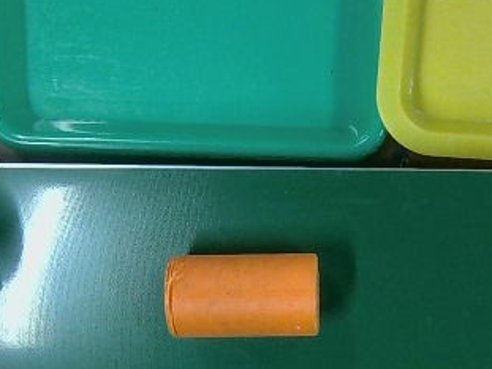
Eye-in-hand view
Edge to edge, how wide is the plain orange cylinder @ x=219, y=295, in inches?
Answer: My estimate is 1.7 inches.
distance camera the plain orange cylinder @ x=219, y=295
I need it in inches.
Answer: Estimated at 15.2 inches.
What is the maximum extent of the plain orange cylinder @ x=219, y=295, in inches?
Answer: About 3.2 inches.
